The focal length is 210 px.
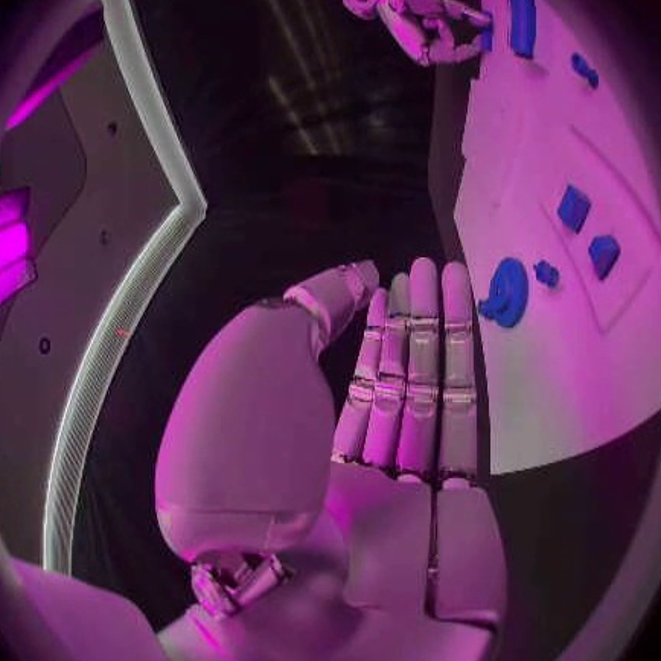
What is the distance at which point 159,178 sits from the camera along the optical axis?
1048mm

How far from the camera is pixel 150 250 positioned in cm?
101.7

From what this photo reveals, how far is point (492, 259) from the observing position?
0.215 m

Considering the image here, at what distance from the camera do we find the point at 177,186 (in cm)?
116.6

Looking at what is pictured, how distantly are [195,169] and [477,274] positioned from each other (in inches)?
76.10

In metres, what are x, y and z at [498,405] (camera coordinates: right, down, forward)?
(0.194, 0.067, 0.185)

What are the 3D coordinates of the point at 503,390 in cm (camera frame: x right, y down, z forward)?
(19.4, 5.1, 18.0)

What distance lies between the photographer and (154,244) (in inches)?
41.01

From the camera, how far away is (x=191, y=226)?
1245mm

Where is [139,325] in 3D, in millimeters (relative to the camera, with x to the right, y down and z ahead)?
(-1202, -40, 961)

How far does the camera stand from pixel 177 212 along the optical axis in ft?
3.853

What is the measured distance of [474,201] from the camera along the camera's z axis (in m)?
0.258

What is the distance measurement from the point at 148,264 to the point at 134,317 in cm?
29.9

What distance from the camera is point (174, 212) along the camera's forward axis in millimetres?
1160
